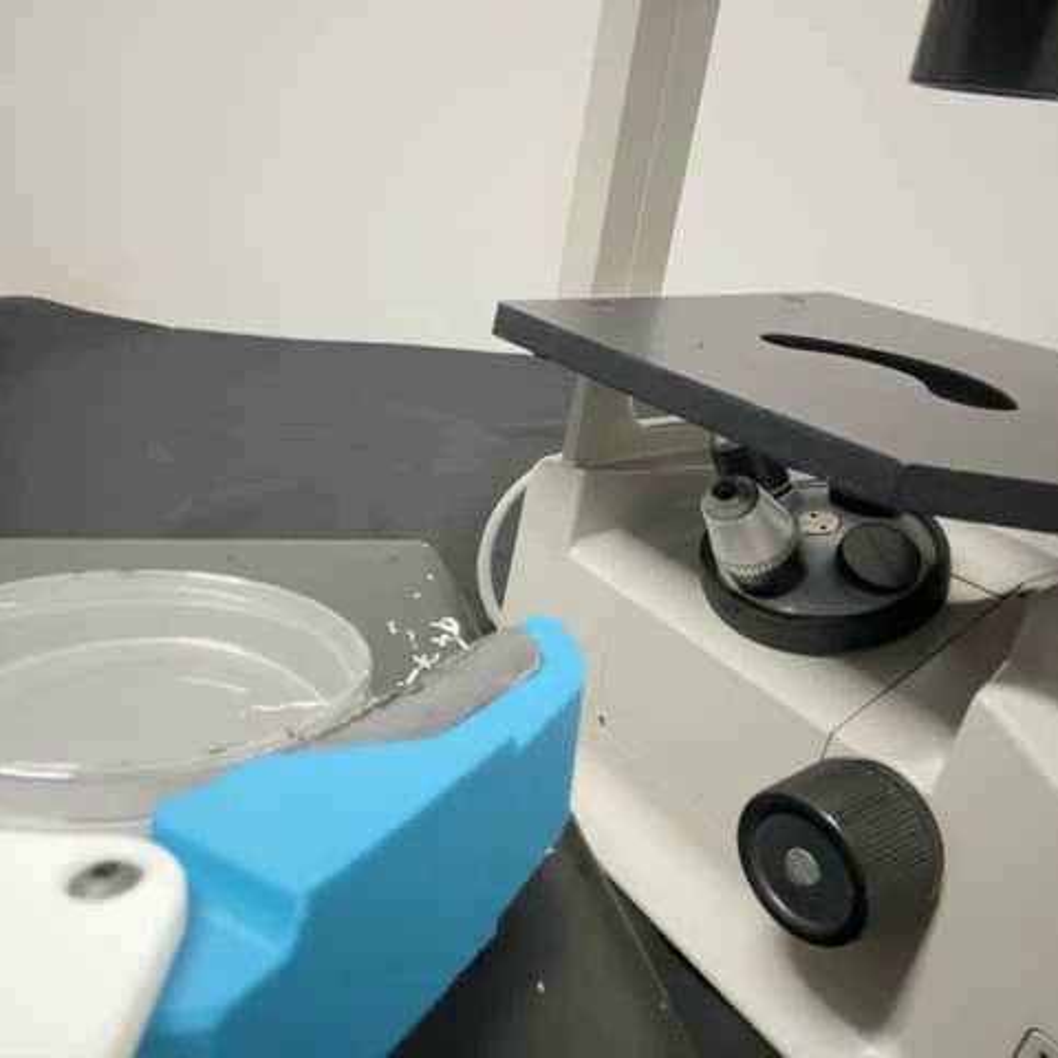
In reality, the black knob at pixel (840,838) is 1.9 inches wide.
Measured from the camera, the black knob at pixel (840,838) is 9.4 inches away.
